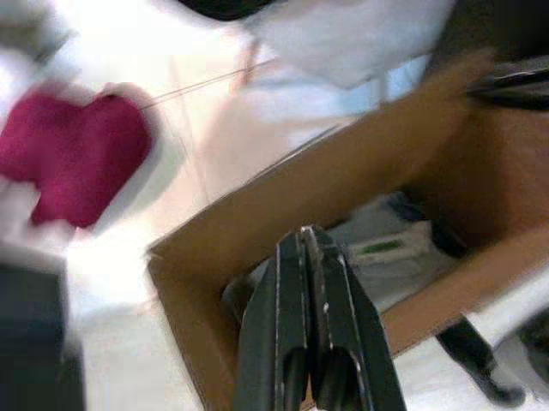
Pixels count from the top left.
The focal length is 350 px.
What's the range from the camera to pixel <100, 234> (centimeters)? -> 78.4 cm.
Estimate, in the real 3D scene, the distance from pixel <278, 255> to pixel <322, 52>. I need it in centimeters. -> 56.2 cm.
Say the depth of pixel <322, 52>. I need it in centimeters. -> 57.7 cm.
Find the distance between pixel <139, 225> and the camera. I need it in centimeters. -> 78.6 cm.
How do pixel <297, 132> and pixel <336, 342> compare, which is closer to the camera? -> Pixel <336, 342>.
